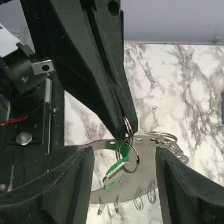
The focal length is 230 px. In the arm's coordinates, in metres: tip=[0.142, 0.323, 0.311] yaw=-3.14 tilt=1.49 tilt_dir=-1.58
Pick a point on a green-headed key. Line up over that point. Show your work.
Green-headed key: pixel (117, 168)
Spot straight below the gripper: (121, 160)
Offset right in the image ≈ -0.002 m
Offset up in the image ≈ -0.003 m
Image right, in the arm's axes = (cos(yaw), sin(yaw)) = (cos(-3.14), sin(-3.14)) = (-1.000, -0.002)
Image up, in the arm's axes = (-sin(yaw), cos(yaw)) = (0.002, -1.000)
Move = offset right · image right + offset up · image up = -0.002 · (-1.000, -0.002) + (-0.003) · (0.002, -1.000) = (0.002, 0.003) m
Goal = tip + move = (0.142, 0.323) + (0.002, 0.003) = (0.144, 0.326) m
Length of the move = √(0.002² + 0.003²) = 0.004 m
Lined up before moving (within 0.02 m)? 0.004 < 0.02, so yes
